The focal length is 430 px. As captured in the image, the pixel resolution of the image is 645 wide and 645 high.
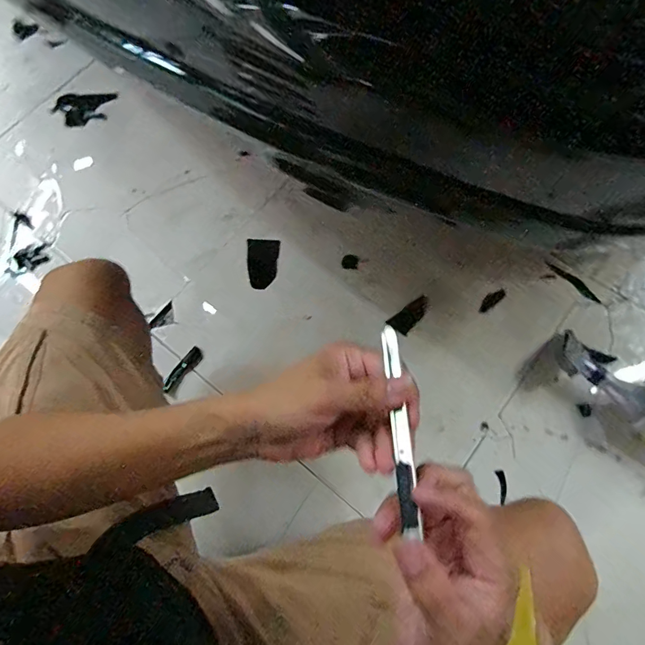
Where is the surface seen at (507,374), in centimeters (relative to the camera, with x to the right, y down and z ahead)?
(32.7, 9.1, 75.1)

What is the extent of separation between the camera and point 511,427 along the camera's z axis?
0.718 m

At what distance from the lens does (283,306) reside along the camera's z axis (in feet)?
2.653

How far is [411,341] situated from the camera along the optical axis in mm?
777

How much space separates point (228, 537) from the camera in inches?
26.60

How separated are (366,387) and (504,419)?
21.82 inches

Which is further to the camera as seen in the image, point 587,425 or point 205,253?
point 205,253

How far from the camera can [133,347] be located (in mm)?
520

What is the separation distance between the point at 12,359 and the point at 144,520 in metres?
0.221

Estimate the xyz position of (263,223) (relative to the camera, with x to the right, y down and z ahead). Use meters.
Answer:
(-0.120, -0.200, 0.862)

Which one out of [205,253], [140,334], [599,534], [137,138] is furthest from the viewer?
[137,138]

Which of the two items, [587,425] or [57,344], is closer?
[57,344]

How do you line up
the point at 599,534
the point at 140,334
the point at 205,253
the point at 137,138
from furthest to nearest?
the point at 137,138 > the point at 205,253 > the point at 599,534 > the point at 140,334

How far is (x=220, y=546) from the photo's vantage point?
0.668 metres

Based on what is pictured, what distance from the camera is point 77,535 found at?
15.03 inches

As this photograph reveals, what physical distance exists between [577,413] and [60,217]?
1.053 meters

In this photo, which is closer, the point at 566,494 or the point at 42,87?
the point at 566,494

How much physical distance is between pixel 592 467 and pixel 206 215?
838mm

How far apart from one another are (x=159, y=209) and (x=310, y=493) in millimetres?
642

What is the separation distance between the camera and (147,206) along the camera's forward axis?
2.951 ft

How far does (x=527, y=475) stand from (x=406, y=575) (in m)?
0.565

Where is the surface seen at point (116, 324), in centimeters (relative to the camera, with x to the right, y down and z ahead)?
(-24.8, 0.3, 51.4)

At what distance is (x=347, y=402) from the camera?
0.263 m
